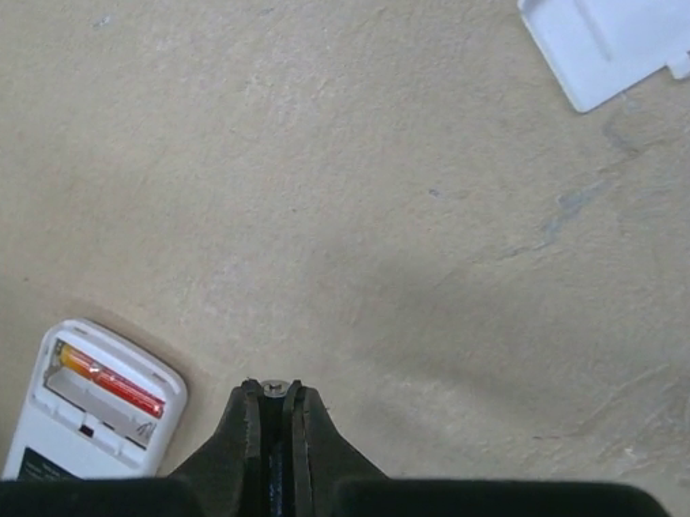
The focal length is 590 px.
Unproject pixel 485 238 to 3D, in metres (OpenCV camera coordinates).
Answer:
(0.039, -0.005, 0.172)

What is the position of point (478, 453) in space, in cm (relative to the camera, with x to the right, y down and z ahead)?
(4.1, 6.0, 18.5)

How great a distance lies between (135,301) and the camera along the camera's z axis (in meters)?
0.200

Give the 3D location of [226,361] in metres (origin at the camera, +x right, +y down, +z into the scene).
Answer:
(-0.041, 0.035, 0.197)

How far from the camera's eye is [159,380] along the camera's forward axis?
7.51 inches

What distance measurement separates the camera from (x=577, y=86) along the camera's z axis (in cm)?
15.9

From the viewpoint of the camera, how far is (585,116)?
0.161 m

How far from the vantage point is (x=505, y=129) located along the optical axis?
16.5cm

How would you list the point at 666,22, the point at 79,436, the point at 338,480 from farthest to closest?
the point at 79,436 > the point at 666,22 > the point at 338,480

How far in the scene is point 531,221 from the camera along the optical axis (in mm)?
168

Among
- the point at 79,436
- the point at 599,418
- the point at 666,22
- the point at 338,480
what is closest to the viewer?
the point at 338,480

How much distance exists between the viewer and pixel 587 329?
0.561 ft

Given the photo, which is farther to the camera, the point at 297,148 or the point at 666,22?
the point at 297,148

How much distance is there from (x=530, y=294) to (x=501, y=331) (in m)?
0.013

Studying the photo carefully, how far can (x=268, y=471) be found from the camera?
0.284 feet

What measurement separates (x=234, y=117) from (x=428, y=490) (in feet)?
0.530

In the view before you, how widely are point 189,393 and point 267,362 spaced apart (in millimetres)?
33

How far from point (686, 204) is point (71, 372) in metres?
0.193

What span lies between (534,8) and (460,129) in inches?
1.34

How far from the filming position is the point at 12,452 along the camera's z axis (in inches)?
8.04

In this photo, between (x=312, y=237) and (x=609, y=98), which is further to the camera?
(x=312, y=237)

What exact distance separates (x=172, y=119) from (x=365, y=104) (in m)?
0.062

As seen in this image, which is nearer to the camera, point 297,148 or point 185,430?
point 297,148
